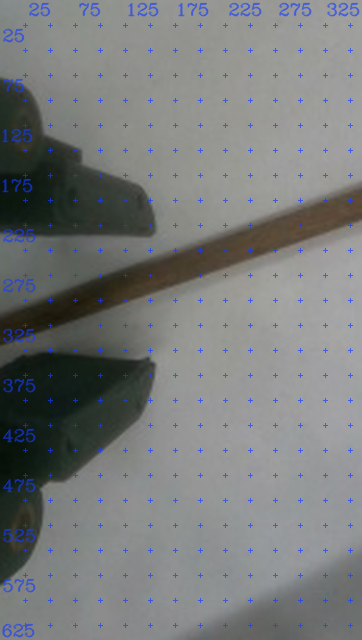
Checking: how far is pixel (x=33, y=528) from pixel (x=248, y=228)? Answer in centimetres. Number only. 7.0
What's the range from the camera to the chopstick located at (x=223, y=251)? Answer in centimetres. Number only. 11.2
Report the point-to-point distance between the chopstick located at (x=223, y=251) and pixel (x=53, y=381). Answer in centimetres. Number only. 4.6
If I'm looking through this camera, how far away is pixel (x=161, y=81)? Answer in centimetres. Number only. 10.9
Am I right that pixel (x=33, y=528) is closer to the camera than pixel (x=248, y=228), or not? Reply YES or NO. YES
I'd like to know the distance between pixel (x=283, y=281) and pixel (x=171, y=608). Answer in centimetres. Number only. 7.2
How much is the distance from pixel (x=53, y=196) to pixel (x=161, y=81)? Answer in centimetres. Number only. 5.5
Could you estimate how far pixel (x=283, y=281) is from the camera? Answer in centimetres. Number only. 11.4
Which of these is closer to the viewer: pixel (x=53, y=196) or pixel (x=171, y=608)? pixel (x=53, y=196)
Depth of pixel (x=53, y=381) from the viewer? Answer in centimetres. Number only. 8.5
